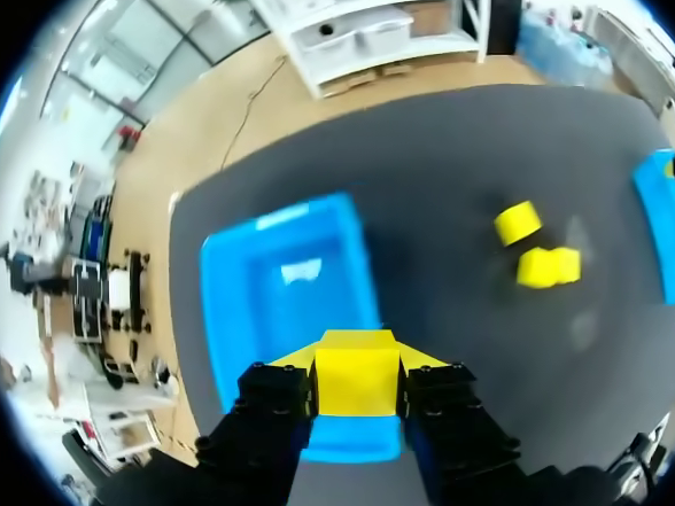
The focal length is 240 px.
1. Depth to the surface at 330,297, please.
25.1 centimeters
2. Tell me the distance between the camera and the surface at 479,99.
24.4 centimeters
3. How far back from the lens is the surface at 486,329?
19.7 centimeters
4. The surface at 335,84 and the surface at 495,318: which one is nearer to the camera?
the surface at 495,318
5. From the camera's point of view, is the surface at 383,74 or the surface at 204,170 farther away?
the surface at 204,170
